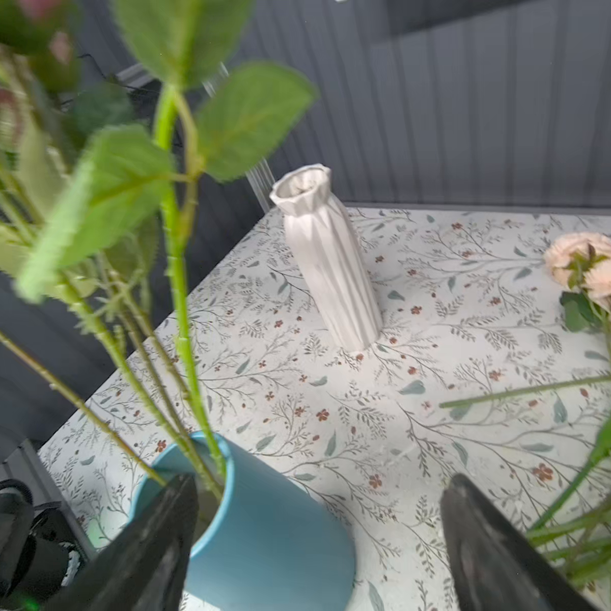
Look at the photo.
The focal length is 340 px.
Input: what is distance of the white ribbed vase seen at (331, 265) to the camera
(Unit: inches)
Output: That's 15.9 in.
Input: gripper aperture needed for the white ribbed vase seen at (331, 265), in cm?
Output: It measures about 7.8 cm.
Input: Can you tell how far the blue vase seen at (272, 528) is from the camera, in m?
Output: 0.217 m or so.
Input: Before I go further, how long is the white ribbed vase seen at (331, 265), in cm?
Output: I'd put the white ribbed vase seen at (331, 265) at 24.5 cm.
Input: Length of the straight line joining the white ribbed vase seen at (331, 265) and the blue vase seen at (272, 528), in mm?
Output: Roughly 259 mm.
